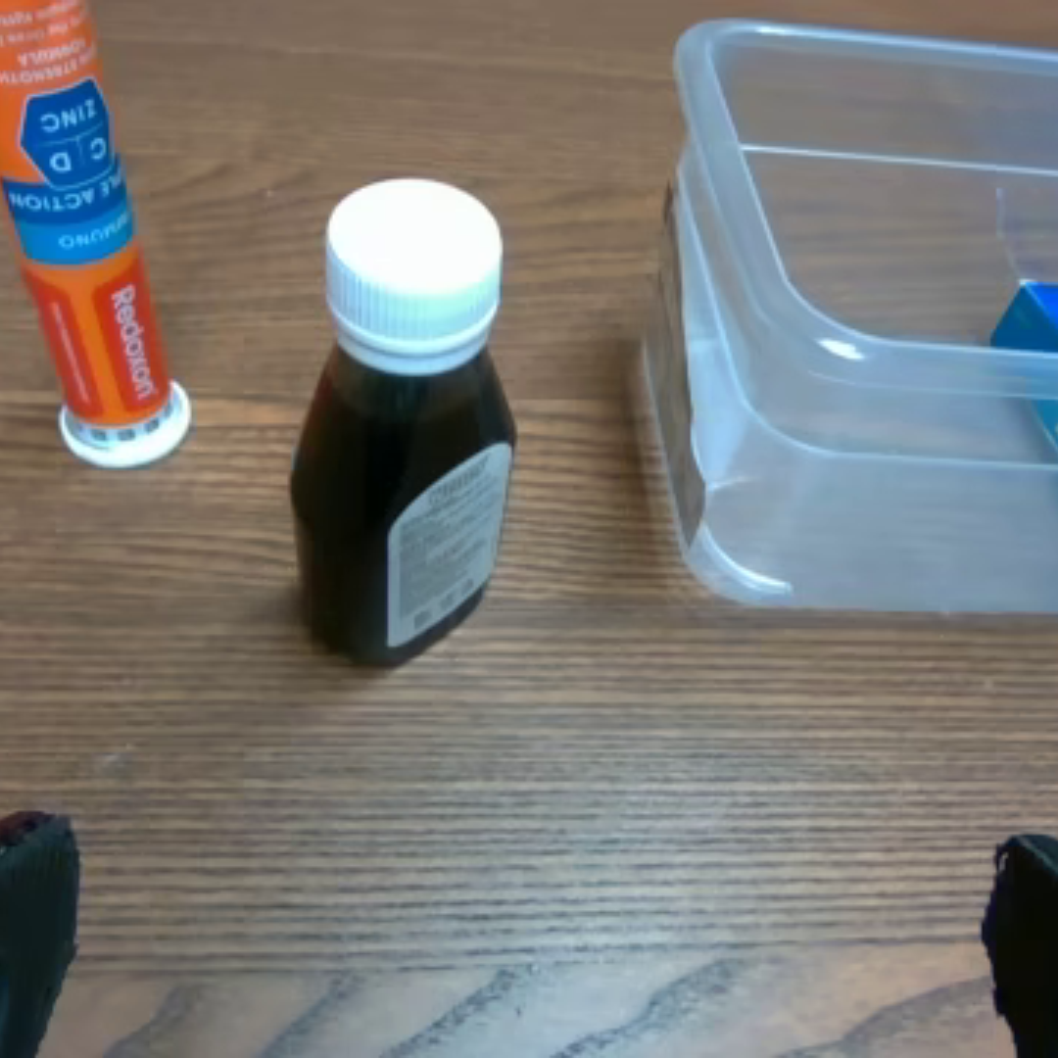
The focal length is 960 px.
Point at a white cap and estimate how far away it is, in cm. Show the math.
Position in the image: (412, 239)
Edges: (414, 180), (414, 371)
Size in pixels = 371 - 180 = 191 px
True size ≈ 3.3 cm
Distance = focal length × true size / size in pixels = 960 × 3.3 / 191 = 16.6 cm
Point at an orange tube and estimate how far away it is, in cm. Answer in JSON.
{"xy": [27, 92], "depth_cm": 17.9}
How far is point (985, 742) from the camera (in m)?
0.241
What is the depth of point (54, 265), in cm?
21.1
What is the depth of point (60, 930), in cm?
9.4
